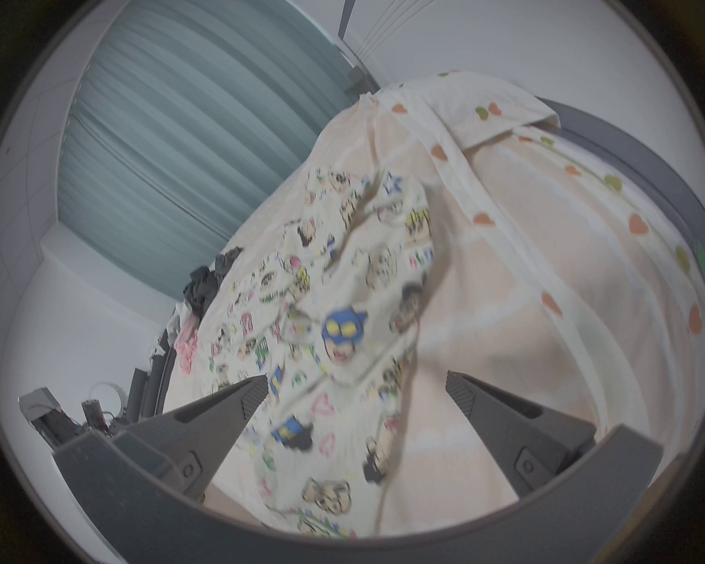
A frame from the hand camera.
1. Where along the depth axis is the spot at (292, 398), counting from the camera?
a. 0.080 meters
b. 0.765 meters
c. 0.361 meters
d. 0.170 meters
d
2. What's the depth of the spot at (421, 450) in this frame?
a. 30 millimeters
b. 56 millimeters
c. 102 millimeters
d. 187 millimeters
c
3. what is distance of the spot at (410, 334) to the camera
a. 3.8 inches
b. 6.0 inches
b
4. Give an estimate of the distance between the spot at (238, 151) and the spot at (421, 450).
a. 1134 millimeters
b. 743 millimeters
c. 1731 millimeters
c
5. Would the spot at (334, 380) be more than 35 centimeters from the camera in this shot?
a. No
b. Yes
a
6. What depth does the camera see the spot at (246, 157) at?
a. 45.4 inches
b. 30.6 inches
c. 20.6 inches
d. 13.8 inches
a
